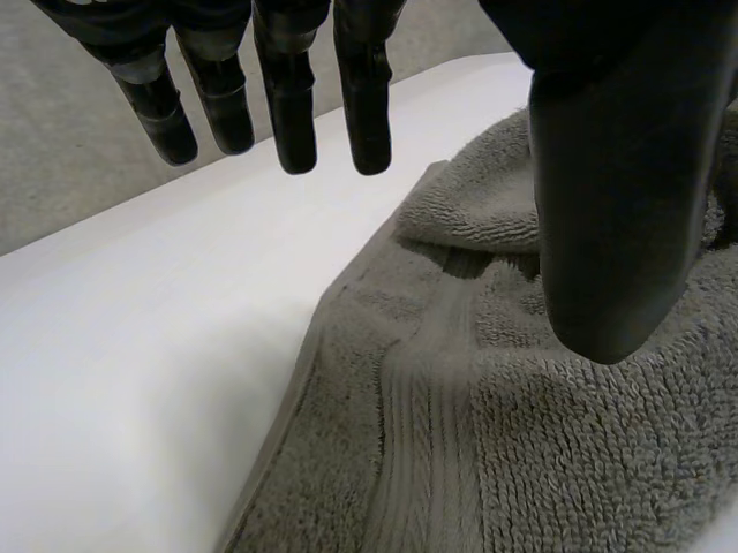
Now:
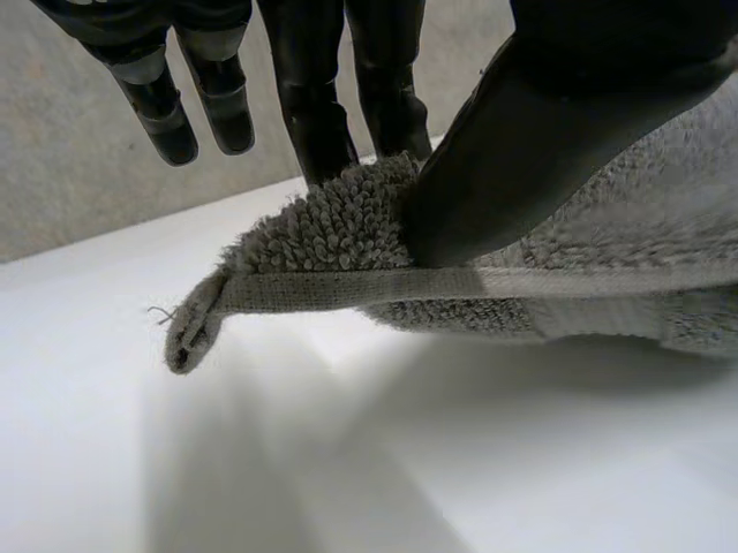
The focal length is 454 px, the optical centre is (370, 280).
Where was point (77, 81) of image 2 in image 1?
out of view
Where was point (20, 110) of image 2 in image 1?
out of view
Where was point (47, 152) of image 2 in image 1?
out of view
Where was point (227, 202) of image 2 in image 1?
[91, 221]
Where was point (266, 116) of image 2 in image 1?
[118, 123]
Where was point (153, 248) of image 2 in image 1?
[2, 288]
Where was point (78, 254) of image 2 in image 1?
out of view
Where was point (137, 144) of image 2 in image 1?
out of view
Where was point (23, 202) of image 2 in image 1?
out of view
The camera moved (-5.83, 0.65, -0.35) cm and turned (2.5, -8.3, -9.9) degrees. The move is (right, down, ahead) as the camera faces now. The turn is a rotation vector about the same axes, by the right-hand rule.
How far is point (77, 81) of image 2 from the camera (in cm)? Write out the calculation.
Same point in image 1: out of view, so can't triangulate
Depth ≈ 54.5 cm
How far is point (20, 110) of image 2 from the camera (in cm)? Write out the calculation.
Same point in image 1: out of view, so can't triangulate
Depth ≈ 52.9 cm
